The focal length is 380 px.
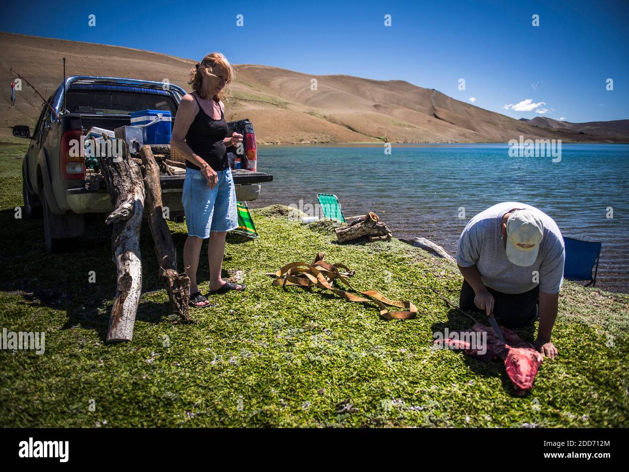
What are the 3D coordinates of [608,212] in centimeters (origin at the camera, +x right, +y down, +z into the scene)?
(909, -73, 1176)

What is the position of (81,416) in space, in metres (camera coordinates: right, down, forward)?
(-1.44, 1.12, 2.35)

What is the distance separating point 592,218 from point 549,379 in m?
10.4

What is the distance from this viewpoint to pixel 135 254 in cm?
377

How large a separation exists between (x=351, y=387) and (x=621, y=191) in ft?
70.5

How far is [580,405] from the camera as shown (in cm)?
259

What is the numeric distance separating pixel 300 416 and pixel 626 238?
31.0ft

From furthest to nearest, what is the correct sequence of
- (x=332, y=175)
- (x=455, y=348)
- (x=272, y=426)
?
(x=332, y=175)
(x=455, y=348)
(x=272, y=426)

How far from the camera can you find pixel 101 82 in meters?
6.12

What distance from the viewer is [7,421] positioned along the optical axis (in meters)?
2.29

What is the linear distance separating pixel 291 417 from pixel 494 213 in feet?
7.75

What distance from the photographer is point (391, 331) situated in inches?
140

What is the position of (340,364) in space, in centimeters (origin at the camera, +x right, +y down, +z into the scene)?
(21, 101, 299)

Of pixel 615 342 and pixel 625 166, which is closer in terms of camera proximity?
pixel 615 342

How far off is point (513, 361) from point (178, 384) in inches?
97.5

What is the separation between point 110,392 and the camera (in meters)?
2.57

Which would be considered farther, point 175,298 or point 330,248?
point 330,248

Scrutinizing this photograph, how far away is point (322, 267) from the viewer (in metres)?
4.91

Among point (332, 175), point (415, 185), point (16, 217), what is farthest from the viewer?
point (332, 175)

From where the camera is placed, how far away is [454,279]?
16.4 feet

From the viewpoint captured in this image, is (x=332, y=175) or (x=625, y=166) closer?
(x=332, y=175)

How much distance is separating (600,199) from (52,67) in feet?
313

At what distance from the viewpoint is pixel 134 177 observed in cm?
418
